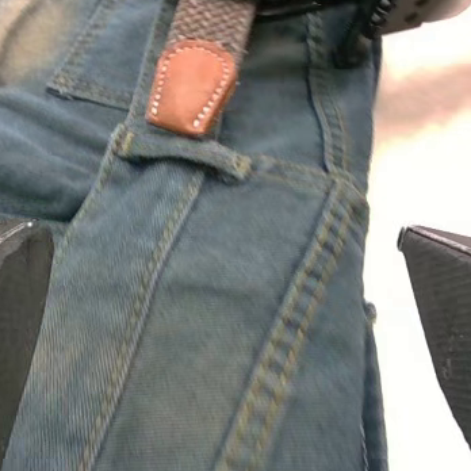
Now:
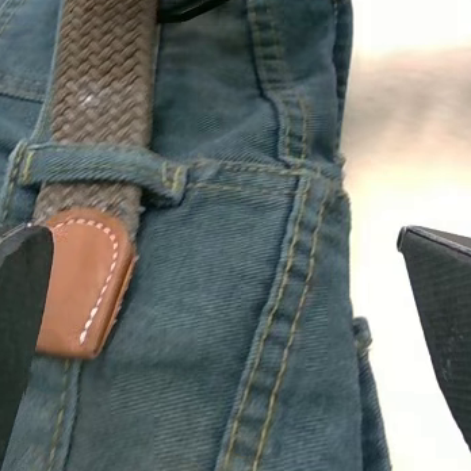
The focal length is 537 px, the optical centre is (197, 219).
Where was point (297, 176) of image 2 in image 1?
[333, 179]
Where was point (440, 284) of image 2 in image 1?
on the gripper
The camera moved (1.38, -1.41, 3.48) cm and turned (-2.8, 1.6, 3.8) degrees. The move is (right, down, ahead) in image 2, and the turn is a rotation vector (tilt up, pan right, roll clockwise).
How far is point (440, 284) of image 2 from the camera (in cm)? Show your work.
Match in image 1: it moves with the camera, so can't triangulate
Depth ≈ 8.8 cm
